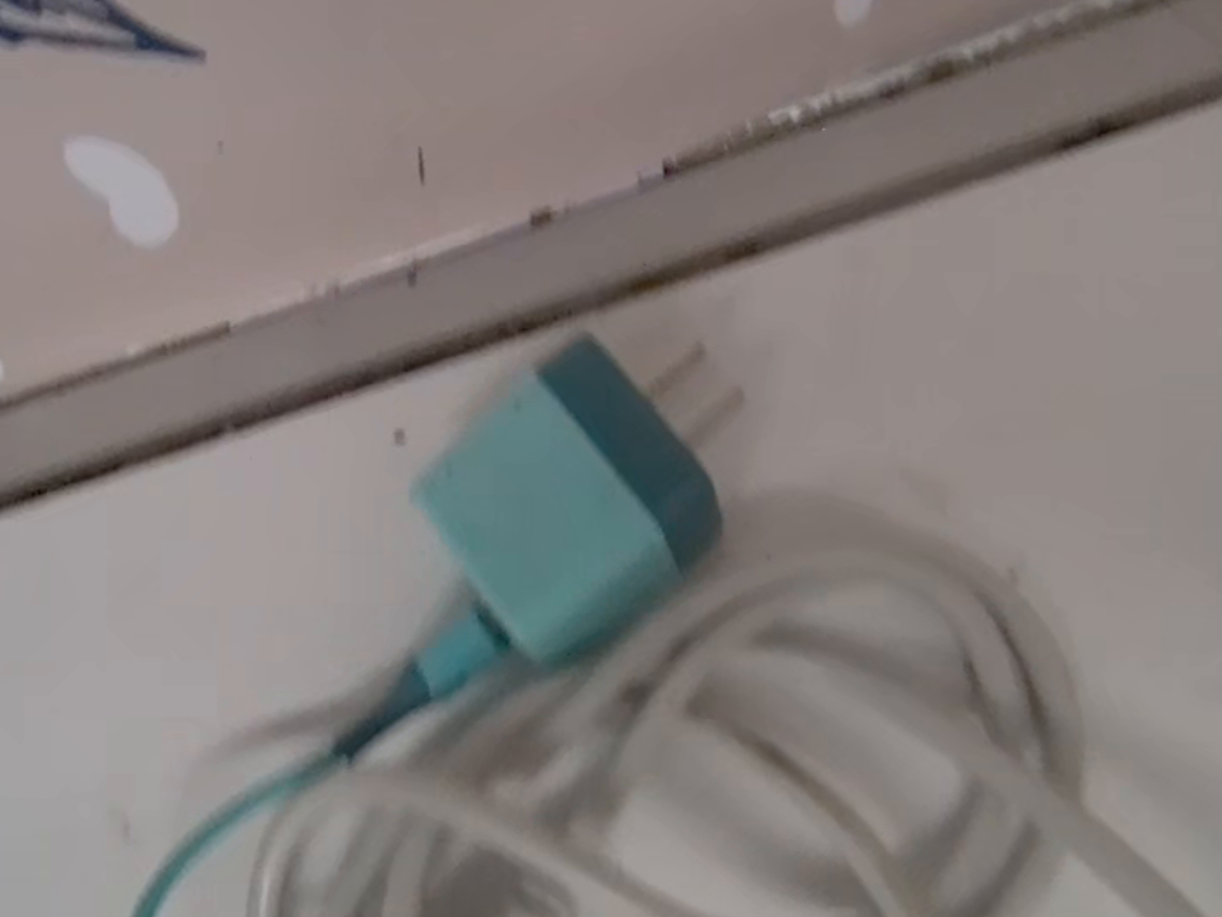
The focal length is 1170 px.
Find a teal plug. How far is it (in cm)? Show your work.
Position in the image: (565, 511)
Endpoints: (492, 398), (645, 611)
Apparent span = sqrt((645 - 492)**2 + (611 - 398)**2) = 262 px
True span ~ 4.6 cm
Distance from the camera = focal length * true span / apparent span = 1170 * 4.6 / 262 = 20.5 cm
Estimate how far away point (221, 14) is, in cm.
22.5
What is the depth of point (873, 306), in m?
0.237
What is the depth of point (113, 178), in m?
0.251
